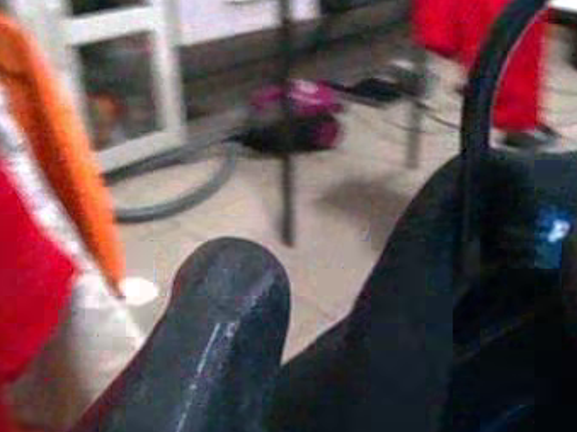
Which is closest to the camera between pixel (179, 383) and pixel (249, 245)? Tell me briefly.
The nearer one is pixel (179, 383).
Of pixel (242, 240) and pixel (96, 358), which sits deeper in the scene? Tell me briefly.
I'd go with pixel (96, 358).
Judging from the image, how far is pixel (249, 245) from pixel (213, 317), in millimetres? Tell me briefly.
They're about 20 mm apart.
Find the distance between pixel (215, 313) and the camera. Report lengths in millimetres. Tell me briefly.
About 81 mm.
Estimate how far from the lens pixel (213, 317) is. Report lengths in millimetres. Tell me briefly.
About 80 mm.
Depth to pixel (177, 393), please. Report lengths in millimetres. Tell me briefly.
69 mm from the camera.
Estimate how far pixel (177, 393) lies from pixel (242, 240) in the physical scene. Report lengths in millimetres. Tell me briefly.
Around 35 mm, point to point.
